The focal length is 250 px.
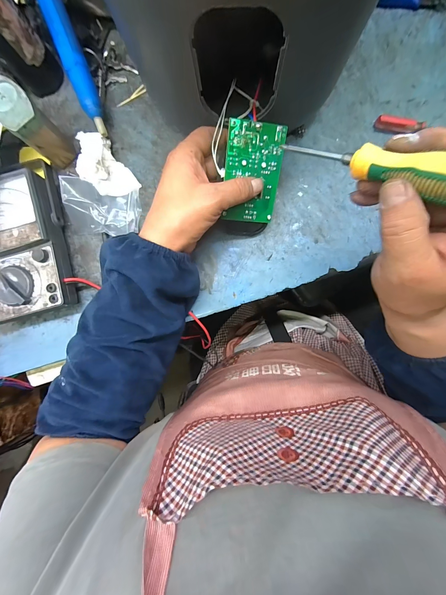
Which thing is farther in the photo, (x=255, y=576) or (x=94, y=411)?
(x=94, y=411)

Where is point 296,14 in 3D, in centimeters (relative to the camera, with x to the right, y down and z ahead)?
(4.9, -18.7, 16.5)

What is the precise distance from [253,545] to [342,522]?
6.0 centimetres

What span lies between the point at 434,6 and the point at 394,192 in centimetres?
37.0

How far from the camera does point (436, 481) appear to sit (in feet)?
0.579

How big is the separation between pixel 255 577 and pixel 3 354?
0.378 meters

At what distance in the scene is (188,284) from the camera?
0.867ft

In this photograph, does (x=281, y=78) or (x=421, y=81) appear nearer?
(x=281, y=78)

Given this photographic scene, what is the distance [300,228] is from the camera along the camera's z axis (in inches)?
12.54

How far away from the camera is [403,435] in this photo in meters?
0.213

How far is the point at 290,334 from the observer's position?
0.481 metres

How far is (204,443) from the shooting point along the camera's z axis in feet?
0.721

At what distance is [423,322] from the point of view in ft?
0.705

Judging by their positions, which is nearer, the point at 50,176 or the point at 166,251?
the point at 166,251

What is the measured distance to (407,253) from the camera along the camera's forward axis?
0.531ft

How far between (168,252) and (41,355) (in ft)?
0.780

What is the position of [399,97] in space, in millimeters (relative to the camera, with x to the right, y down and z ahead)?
(223, -253, 315)

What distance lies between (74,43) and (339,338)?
0.598 m

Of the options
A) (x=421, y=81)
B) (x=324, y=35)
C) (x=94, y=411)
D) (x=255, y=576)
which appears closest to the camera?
(x=255, y=576)

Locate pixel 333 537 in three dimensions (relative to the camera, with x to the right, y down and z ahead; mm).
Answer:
(70, 152, 158)

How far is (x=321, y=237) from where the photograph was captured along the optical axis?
318 millimetres

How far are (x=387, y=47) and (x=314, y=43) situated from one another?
213 mm

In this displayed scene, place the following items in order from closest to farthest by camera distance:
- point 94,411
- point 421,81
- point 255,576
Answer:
1. point 255,576
2. point 94,411
3. point 421,81
